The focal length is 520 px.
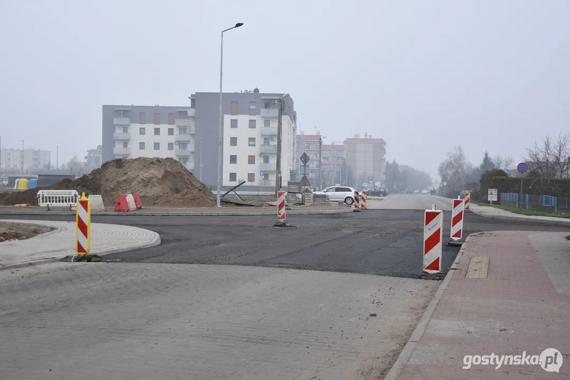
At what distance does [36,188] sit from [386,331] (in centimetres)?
3328

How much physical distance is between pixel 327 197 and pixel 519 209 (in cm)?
1312

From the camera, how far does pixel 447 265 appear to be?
33.8 feet

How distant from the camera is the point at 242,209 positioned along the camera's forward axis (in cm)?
2898

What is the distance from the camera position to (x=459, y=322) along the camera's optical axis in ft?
18.7

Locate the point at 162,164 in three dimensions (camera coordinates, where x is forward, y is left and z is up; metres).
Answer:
(36.12, 8.51, 1.78)

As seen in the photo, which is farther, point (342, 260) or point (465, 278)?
point (342, 260)

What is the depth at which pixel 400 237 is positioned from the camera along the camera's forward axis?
1522 centimetres

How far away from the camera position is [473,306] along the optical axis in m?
6.47

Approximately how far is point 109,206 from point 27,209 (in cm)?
576

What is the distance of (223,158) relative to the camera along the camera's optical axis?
3068 inches

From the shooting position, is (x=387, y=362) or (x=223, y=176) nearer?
(x=387, y=362)

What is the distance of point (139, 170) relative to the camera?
34719mm

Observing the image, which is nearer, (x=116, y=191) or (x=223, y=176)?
(x=116, y=191)

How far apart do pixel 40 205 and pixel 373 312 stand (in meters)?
25.0

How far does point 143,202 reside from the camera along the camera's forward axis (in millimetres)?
31594

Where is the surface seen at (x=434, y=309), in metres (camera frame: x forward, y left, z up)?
(6.28, -1.80, -1.44)

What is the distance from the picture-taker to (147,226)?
18.6 m

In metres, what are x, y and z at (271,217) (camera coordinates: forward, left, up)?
(24.12, 0.61, -1.29)

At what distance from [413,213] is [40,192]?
2008 centimetres

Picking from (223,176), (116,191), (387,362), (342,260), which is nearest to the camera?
(387,362)

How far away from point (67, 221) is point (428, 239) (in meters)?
15.0

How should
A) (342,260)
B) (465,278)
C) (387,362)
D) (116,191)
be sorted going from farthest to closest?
(116,191) → (342,260) → (465,278) → (387,362)
